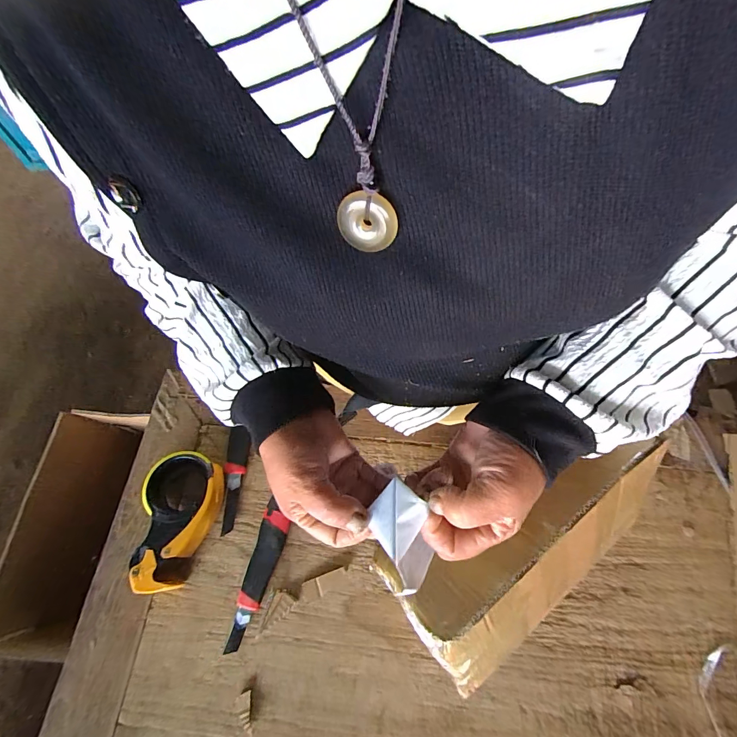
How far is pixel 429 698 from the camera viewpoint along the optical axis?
0.454 metres

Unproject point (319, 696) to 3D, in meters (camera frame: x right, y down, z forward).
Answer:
(-0.059, 0.394, 0.451)

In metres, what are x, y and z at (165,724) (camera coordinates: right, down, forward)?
(-0.233, 0.410, 0.432)

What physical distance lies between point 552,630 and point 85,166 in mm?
652

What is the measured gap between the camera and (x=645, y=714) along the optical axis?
1.488 ft

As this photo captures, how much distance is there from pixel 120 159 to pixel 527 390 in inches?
10.28

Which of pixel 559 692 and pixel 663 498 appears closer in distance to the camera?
pixel 559 692

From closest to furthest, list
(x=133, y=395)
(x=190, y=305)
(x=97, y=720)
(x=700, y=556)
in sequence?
(x=190, y=305) < (x=97, y=720) < (x=700, y=556) < (x=133, y=395)

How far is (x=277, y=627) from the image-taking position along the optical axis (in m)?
0.475

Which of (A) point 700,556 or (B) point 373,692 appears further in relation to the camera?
(A) point 700,556

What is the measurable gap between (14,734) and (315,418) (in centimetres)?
128.5

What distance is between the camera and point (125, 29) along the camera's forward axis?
0.138 meters

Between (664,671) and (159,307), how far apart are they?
717 mm

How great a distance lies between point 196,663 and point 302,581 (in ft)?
0.494

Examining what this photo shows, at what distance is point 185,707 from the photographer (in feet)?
1.441

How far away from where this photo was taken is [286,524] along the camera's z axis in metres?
0.517

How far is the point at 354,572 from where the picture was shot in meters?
0.509

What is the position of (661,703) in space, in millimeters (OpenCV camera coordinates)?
(357, 409, 459)

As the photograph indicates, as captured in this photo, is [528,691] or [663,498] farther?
[663,498]

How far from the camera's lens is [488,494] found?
227mm

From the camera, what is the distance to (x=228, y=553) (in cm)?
51.0

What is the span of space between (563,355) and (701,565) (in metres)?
0.509

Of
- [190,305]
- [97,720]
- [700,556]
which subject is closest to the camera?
[190,305]
